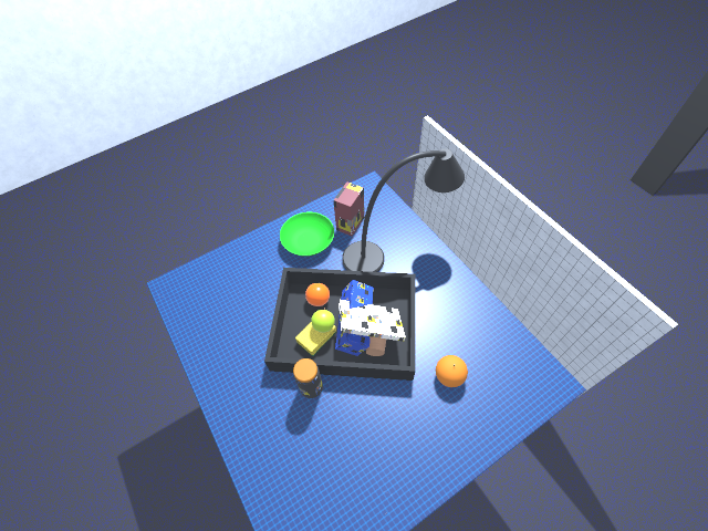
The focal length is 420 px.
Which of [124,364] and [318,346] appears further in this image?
[124,364]

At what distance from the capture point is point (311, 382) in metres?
1.05

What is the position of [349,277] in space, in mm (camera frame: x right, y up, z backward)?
(-15, -35, -1287)

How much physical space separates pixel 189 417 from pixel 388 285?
1229mm

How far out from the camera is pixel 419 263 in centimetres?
137.6

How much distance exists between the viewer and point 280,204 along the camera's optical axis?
2.63 m

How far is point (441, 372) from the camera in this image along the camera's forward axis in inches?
43.64

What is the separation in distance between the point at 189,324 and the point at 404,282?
0.66 metres

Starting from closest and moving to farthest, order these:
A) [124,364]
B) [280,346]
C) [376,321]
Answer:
[376,321] → [280,346] → [124,364]

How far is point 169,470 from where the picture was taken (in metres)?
1.81

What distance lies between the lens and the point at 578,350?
4.749 feet

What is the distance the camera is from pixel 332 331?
47.91 inches

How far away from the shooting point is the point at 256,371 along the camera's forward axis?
1.19 metres

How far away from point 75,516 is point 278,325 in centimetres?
135.2

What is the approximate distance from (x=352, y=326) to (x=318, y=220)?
0.49 metres

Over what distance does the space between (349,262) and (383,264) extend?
0.365 ft

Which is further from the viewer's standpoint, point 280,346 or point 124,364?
point 124,364

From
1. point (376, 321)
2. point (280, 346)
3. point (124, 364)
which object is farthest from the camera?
point (124, 364)

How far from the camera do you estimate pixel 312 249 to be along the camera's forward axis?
4.645 ft

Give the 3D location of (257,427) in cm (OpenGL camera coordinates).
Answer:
(-25.3, -42.3, -110.9)

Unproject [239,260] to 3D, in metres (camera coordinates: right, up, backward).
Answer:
(-0.379, 0.016, -1.406)

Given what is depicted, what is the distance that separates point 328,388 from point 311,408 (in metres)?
0.07
